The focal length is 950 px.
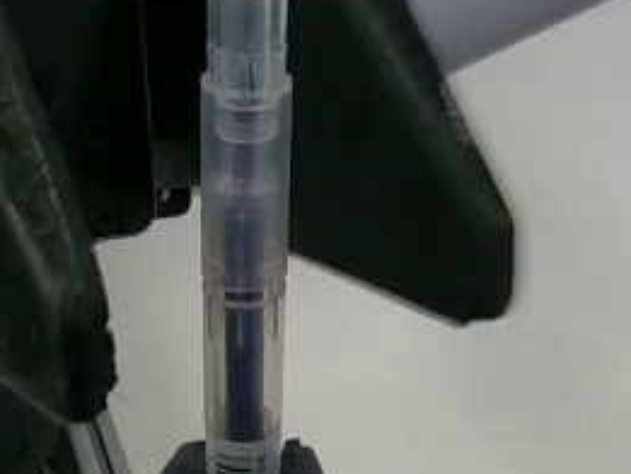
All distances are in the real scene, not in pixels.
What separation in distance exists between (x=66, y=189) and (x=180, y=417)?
0.498m

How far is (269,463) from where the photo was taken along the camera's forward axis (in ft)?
0.384

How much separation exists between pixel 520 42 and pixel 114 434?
438 mm

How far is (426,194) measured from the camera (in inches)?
4.71

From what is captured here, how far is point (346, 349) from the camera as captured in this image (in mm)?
582

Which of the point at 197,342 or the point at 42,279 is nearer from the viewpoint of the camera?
the point at 42,279

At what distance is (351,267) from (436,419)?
1.348ft

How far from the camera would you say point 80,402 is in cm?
9.0

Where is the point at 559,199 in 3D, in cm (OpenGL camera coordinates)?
(15.9, 2.3, -63.3)

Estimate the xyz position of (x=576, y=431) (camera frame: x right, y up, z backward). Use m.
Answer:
(0.139, -0.104, -0.503)

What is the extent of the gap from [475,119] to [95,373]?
0.643m

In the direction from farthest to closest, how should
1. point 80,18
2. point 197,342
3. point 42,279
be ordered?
point 197,342 → point 80,18 → point 42,279

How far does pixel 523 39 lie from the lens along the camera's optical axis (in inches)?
30.23

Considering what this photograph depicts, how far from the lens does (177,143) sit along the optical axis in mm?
175

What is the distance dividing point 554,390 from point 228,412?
1.447ft

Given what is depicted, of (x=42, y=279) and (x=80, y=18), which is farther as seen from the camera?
(x=80, y=18)

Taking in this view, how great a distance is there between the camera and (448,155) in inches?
4.62

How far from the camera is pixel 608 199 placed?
62.2cm

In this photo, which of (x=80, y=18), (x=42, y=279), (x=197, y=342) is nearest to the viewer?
(x=42, y=279)

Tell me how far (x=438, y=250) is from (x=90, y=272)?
0.046 metres

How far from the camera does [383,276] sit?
13.0 cm

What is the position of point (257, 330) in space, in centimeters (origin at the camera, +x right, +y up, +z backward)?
(-0.7, -1.1, -10.9)

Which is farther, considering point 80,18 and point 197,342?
point 197,342
